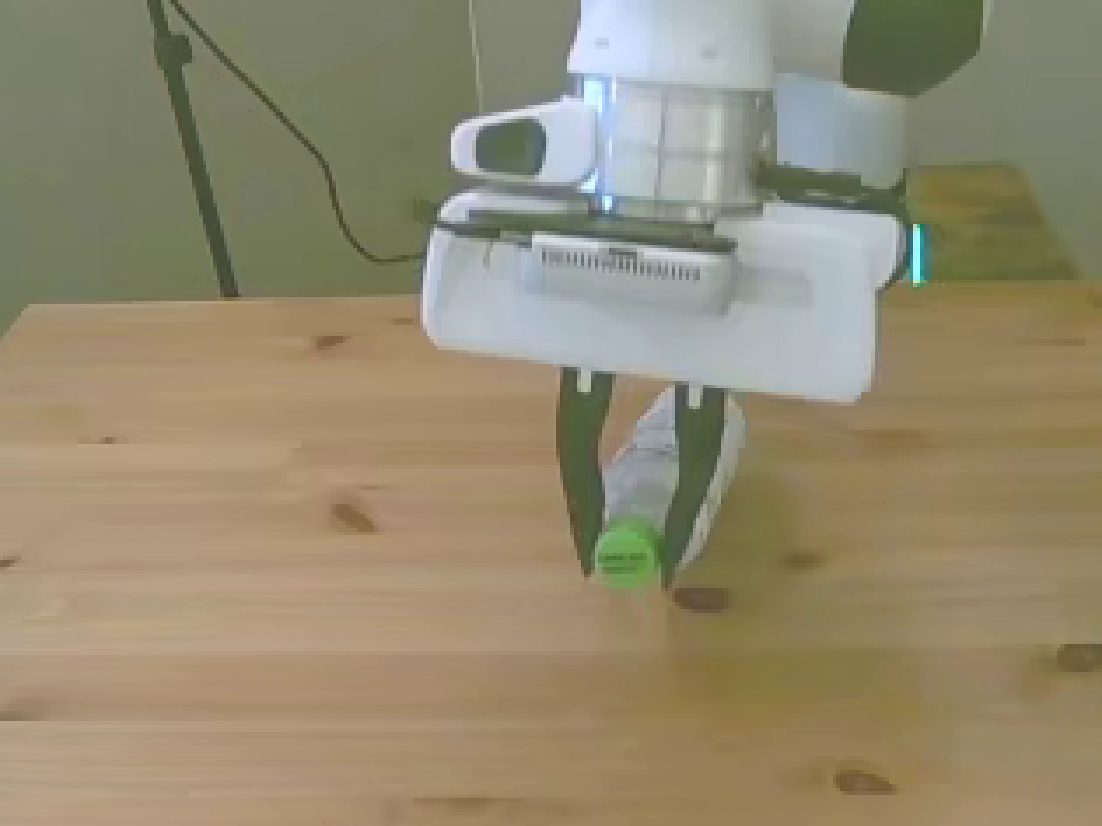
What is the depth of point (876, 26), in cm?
59.3
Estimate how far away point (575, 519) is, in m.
0.62
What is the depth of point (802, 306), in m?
0.57
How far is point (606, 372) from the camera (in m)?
0.60
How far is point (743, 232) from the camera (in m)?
0.57
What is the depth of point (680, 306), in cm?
57.9
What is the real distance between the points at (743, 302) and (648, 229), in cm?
5.1
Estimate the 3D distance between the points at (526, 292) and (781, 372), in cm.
11.5
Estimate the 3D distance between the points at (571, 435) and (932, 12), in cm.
23.9
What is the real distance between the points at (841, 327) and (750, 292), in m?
0.04
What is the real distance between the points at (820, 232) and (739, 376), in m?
0.07
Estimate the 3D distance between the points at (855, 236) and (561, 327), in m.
0.13
